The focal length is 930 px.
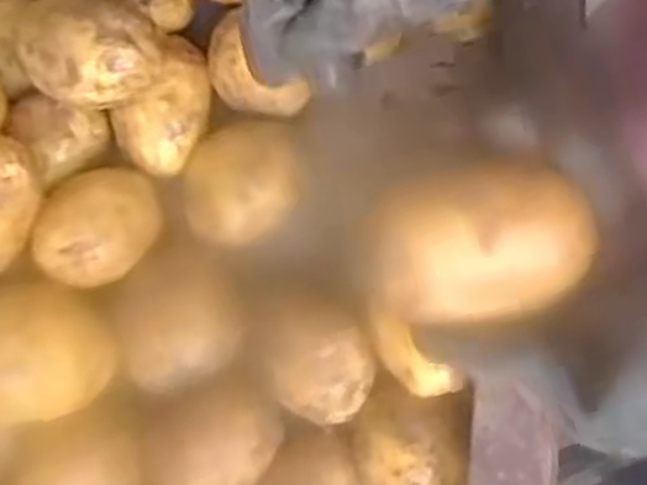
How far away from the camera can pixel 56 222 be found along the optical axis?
45.4cm

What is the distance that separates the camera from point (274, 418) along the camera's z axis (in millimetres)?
451

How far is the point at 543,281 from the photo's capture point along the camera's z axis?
0.299m

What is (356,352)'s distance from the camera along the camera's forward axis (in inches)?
17.37

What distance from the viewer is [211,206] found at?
0.466 m

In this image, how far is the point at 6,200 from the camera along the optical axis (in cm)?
43.8

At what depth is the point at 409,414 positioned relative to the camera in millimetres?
433

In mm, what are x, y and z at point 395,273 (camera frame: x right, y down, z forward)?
(25, 9, 303)

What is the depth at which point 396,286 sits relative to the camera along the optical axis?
0.995ft

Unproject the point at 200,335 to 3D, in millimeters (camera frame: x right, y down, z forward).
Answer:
(-51, 40, 451)

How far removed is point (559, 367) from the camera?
288mm
